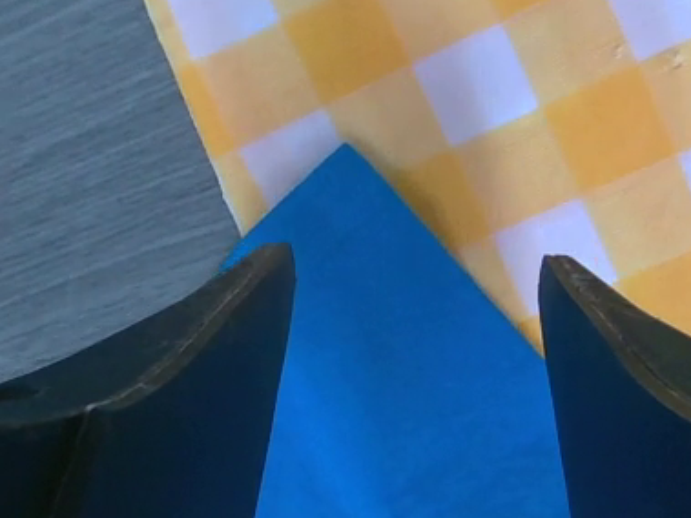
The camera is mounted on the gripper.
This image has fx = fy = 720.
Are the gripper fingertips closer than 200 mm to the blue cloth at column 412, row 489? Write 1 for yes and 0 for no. 1
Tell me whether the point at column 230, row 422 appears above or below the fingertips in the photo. below
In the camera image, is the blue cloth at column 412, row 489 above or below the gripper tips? below
